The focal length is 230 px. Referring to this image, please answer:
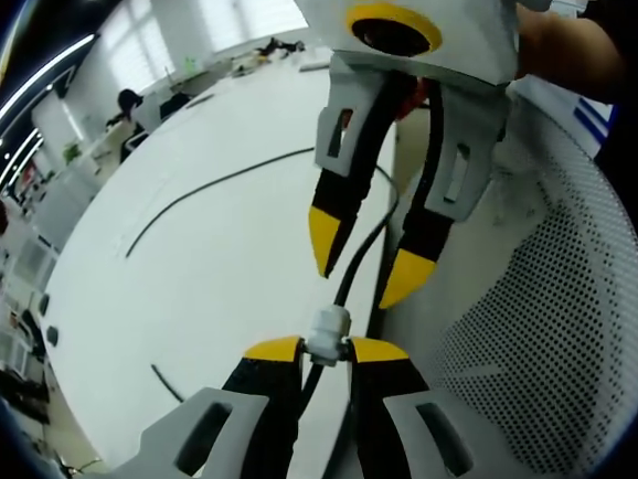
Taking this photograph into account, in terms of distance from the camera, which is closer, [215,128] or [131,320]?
[131,320]

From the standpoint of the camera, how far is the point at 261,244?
0.34 metres

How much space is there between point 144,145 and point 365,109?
1.18 meters

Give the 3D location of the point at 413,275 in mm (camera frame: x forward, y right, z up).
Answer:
(110, 47, -18)

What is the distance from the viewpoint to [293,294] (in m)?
0.29

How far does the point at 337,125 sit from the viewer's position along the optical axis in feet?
0.34

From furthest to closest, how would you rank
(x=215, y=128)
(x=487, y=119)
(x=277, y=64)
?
1. (x=277, y=64)
2. (x=215, y=128)
3. (x=487, y=119)

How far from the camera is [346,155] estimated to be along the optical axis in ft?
0.35

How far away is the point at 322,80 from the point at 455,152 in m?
0.90

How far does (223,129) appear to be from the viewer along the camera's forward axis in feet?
2.06

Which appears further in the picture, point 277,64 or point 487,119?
point 277,64

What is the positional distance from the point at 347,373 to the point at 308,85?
88.9 centimetres

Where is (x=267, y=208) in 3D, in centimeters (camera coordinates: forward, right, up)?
(38.3, -8.6, 5.2)

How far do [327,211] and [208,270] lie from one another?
278mm

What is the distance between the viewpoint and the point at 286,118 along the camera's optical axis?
1.901ft

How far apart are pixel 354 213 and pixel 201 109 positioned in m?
1.09

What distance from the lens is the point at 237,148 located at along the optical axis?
530mm

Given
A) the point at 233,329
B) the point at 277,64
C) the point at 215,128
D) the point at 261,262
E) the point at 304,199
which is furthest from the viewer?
the point at 277,64

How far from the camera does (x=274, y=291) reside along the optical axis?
0.29m

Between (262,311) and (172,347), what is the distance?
155 millimetres

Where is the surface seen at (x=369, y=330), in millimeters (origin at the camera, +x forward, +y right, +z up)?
(253, 58, -106)

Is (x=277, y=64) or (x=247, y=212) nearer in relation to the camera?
(x=247, y=212)

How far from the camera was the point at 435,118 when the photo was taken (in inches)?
3.15
